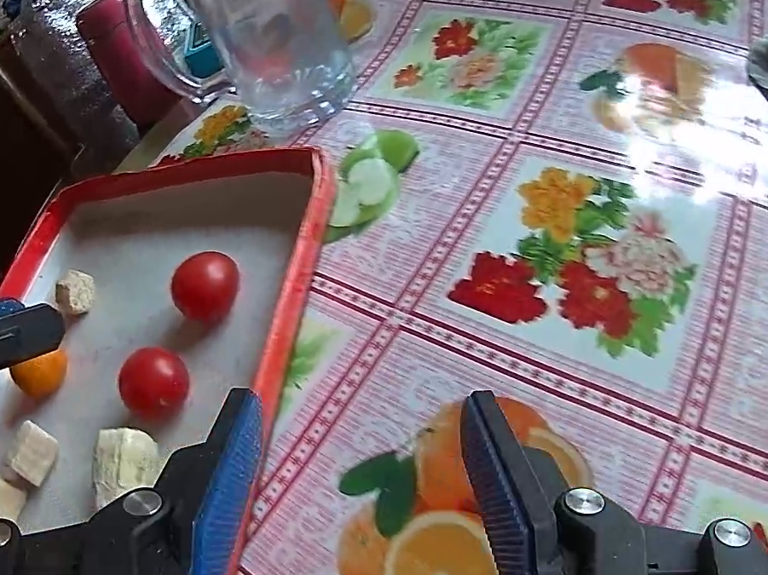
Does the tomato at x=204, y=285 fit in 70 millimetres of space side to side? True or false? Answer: True.
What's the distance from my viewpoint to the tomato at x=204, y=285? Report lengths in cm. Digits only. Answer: 22.6
